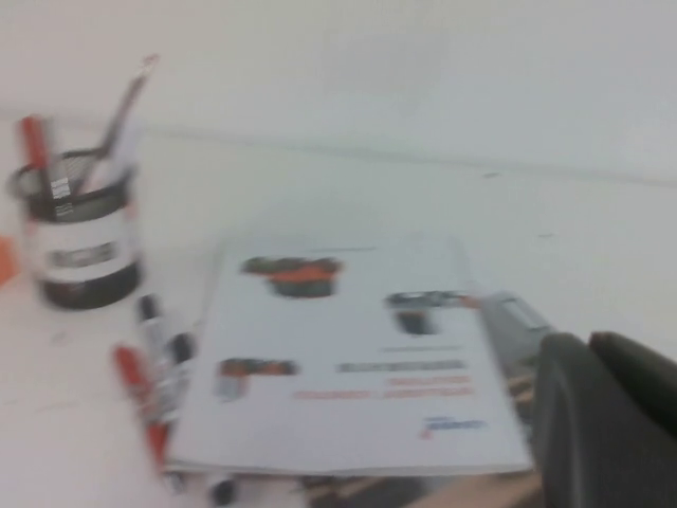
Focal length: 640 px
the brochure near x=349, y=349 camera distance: 48.7 centimeters
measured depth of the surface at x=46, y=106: 89.4 centimeters
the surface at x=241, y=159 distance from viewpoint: 80.3 centimeters
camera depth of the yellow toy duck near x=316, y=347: Not found
